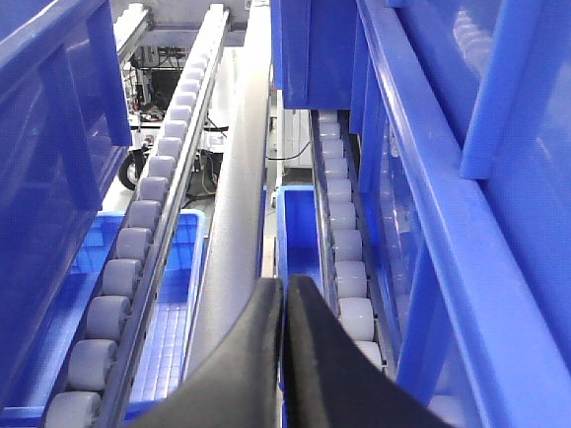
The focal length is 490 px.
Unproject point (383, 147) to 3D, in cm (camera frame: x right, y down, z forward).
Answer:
(7.4, -5.0, 36.7)

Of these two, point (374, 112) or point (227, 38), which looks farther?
point (227, 38)

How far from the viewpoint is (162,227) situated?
0.43 metres

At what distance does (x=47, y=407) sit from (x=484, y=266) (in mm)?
272

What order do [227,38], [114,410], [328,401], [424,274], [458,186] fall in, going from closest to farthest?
[328,401] → [458,186] → [424,274] → [114,410] → [227,38]

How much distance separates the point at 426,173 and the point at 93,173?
29.4 centimetres

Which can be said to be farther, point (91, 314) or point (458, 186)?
point (91, 314)

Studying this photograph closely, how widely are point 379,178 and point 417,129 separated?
0.604ft

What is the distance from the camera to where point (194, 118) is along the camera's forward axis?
0.58 metres

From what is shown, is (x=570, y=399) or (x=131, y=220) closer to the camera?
(x=570, y=399)

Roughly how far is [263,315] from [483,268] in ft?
0.26

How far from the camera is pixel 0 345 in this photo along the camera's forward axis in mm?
274

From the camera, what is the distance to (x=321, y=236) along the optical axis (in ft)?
1.46

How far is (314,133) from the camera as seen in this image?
1.784 feet

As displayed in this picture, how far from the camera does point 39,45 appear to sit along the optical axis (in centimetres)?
27.0

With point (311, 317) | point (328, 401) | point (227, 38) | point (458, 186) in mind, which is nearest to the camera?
point (328, 401)

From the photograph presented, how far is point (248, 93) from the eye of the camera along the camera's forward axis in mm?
539

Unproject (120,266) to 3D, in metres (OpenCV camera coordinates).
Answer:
(-0.127, 0.040, 0.378)

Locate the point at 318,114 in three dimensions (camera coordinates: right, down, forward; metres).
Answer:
(0.038, -0.117, 0.570)

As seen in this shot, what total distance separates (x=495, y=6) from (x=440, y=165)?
6.1cm

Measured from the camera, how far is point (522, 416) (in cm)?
11.1

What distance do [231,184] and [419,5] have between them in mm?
204

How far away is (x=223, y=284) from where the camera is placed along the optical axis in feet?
1.05
